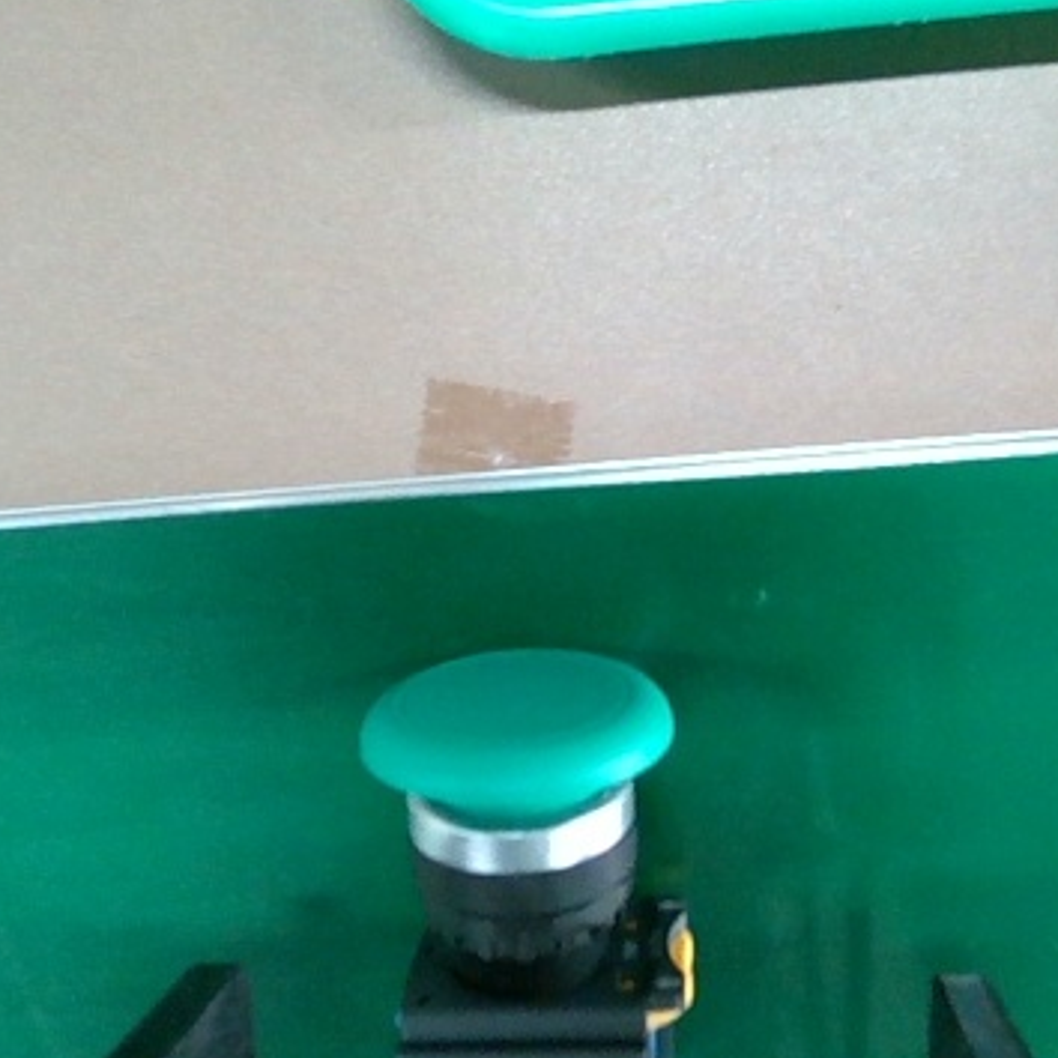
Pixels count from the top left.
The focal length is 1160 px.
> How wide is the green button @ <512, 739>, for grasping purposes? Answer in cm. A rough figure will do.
4
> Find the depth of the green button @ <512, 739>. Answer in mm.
145
